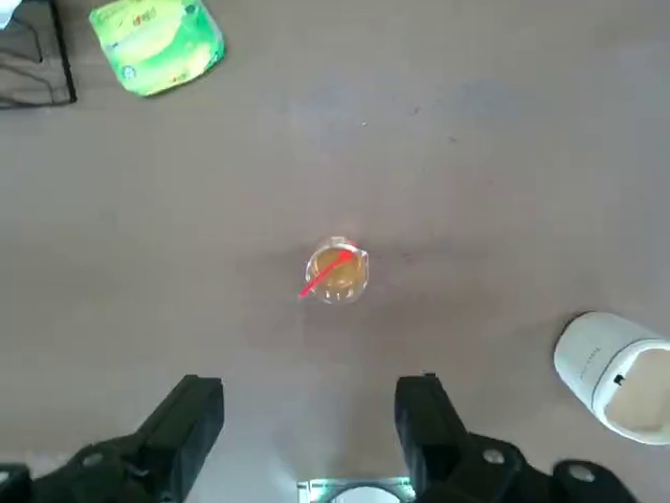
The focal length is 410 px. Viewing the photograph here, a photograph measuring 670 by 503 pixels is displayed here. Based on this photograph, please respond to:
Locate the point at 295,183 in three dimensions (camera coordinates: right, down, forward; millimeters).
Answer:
(-60, -102, 578)

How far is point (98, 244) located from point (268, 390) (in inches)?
13.44

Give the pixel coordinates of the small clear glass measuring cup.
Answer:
[335, 270]

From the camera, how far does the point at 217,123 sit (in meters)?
0.562

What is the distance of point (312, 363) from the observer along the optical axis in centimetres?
63.6

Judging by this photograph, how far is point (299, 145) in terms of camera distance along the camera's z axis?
1.859ft

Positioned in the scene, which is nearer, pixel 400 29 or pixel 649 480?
pixel 400 29

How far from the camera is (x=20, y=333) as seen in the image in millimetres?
634

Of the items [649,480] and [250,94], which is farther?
[649,480]

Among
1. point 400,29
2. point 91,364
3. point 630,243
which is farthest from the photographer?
point 91,364

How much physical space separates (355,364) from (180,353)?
0.276 m

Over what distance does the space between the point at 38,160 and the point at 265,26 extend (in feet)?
1.238

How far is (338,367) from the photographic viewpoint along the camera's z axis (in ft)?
2.087

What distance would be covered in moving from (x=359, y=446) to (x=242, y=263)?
0.357m

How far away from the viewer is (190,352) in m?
0.635

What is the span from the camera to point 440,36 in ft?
1.755

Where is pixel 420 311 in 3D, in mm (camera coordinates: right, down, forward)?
(124, 85, 614)

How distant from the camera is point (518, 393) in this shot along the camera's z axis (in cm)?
64.0
